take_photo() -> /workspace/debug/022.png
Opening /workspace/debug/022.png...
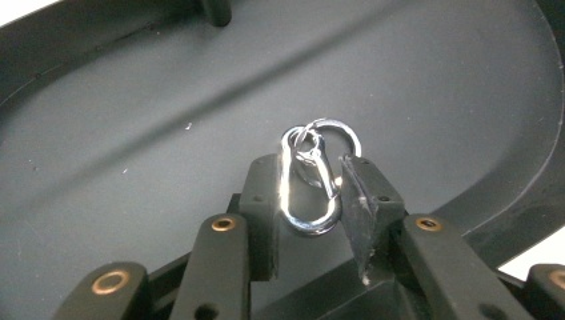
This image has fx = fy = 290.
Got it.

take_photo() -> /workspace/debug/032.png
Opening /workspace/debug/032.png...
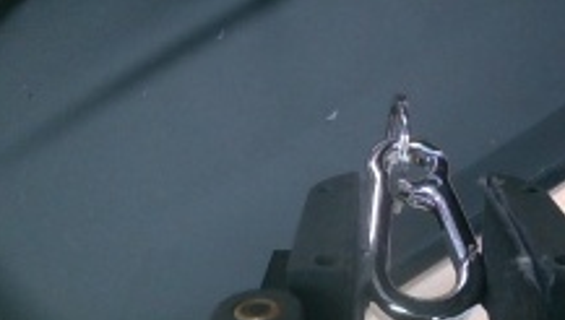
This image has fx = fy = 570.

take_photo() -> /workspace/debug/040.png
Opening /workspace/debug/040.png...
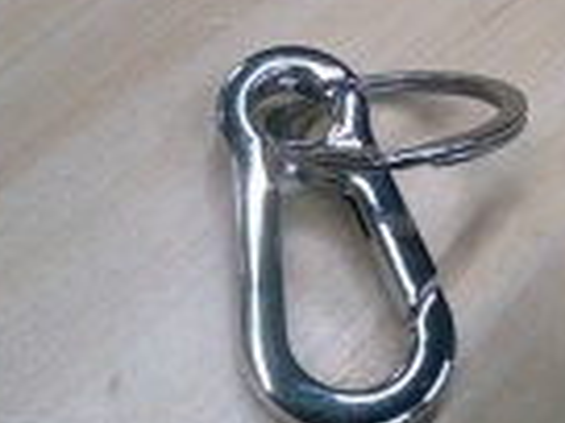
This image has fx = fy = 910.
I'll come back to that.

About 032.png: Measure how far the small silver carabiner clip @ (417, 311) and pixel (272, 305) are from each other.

approximately 1.4 inches

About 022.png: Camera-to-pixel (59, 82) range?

approximately 4.9 inches

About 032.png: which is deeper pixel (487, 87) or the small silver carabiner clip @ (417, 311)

pixel (487, 87)

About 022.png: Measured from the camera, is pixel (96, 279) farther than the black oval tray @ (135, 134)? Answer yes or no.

no

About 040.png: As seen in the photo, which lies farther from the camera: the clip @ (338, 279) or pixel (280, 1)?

pixel (280, 1)

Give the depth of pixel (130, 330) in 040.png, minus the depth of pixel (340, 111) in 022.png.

-1.1 inches

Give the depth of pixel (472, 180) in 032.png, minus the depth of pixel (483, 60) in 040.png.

2.5 inches

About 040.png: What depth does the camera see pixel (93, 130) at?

approximately 4.6 inches

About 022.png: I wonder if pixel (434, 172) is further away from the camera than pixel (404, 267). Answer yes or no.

yes

